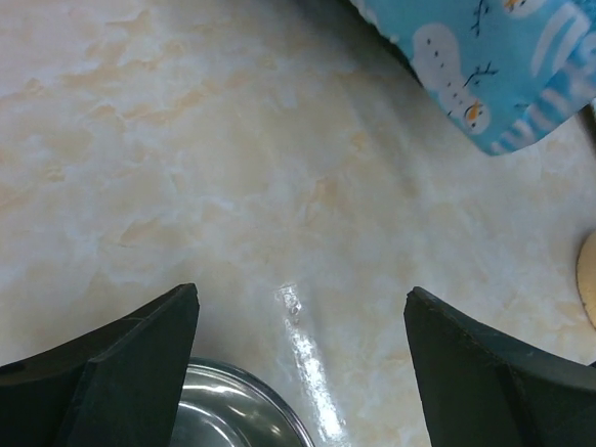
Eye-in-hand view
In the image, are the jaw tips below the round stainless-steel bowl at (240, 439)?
no
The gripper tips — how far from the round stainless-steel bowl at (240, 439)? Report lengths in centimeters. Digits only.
8.6
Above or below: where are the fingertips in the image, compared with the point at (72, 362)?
above
